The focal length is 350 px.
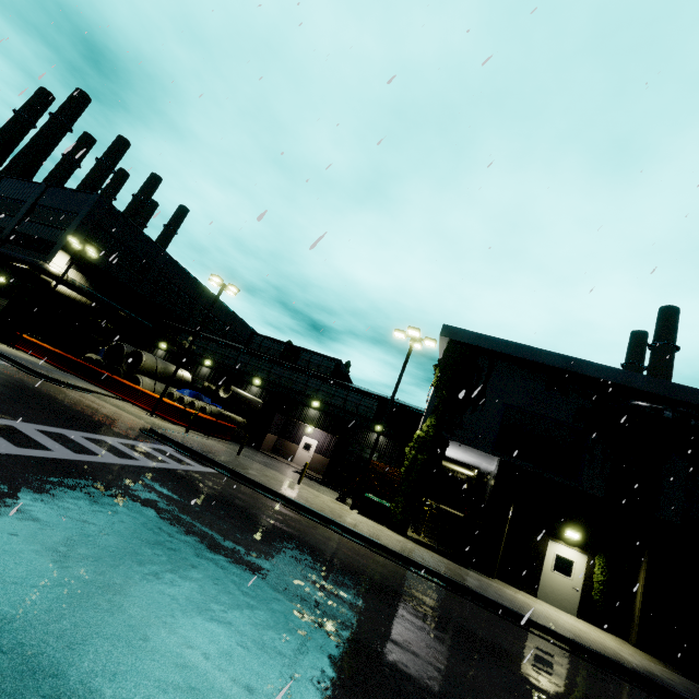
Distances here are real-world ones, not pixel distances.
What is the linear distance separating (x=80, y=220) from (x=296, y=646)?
38299 millimetres

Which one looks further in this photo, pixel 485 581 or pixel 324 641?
pixel 485 581

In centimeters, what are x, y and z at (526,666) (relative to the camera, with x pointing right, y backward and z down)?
(393, -773, 702)

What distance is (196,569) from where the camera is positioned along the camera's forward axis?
5898 mm

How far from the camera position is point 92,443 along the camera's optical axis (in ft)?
35.5

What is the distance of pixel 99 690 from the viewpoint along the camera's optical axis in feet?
10.2

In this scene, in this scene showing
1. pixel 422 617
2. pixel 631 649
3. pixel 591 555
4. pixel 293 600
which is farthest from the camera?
pixel 591 555

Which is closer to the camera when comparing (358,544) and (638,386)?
(358,544)

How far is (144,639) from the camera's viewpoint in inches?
154

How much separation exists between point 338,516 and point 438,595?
520 cm

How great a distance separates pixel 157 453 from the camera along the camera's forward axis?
13.2 m

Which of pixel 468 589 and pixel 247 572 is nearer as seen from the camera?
pixel 247 572

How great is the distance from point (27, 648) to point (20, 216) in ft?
146

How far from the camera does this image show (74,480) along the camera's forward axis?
7496 mm

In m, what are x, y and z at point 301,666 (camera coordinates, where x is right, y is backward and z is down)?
(-0.62, -4.57, 4.15)

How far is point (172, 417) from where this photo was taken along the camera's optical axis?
22672 millimetres

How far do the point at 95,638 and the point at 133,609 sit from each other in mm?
686

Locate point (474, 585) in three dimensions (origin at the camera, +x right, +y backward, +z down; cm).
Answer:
(436, -1218, 824)

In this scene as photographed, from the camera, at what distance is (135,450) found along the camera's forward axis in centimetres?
1230

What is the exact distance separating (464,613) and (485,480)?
16.0m

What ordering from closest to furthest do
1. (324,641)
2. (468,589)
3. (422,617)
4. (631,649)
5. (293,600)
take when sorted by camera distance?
(324,641) < (293,600) < (422,617) < (468,589) < (631,649)

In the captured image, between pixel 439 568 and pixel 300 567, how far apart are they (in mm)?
7023

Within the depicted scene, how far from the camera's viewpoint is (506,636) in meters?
9.20
